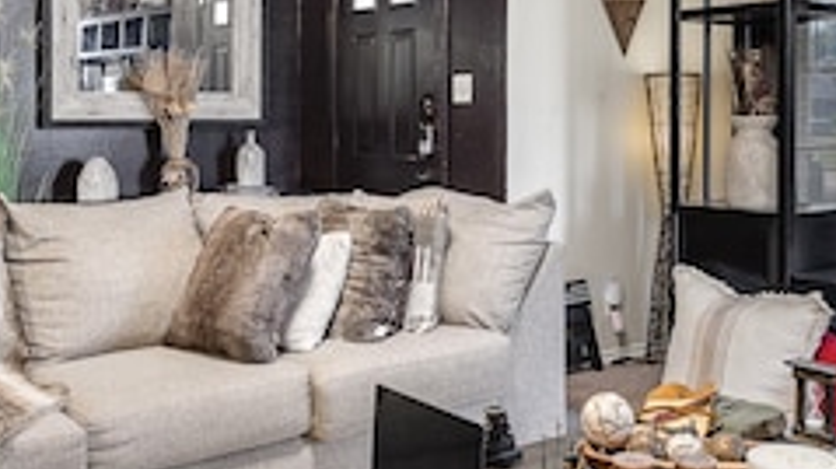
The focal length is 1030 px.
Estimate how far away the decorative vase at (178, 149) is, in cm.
497.3
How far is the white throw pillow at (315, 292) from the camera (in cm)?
310.7
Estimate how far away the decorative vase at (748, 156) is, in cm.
389.3
